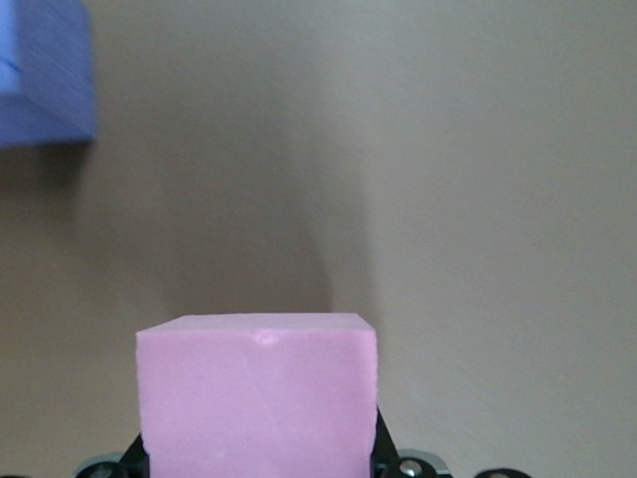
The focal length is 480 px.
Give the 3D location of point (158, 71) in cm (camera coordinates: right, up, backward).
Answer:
(-7.4, 7.7, -21.9)

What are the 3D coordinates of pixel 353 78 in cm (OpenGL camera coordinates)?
(1.5, 7.2, -21.7)

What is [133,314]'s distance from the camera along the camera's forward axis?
21.2 centimetres

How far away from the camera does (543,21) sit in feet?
0.712

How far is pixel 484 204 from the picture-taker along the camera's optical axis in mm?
213

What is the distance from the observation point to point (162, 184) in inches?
8.49

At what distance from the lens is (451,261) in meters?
0.211

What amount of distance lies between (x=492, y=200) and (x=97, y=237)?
17.7 centimetres

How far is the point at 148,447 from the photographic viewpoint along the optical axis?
4.74 inches

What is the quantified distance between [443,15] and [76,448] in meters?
0.256

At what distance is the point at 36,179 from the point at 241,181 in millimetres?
96

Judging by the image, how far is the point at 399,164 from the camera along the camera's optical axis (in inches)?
8.43

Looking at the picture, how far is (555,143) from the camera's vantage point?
0.701 ft

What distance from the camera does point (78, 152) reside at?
21.7 cm

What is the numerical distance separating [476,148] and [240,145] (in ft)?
0.343

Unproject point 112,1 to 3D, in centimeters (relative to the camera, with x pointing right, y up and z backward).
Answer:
(-9.7, 11.2, -22.2)

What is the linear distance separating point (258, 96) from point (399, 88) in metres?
0.063

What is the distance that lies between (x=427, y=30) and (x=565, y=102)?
6.9 centimetres
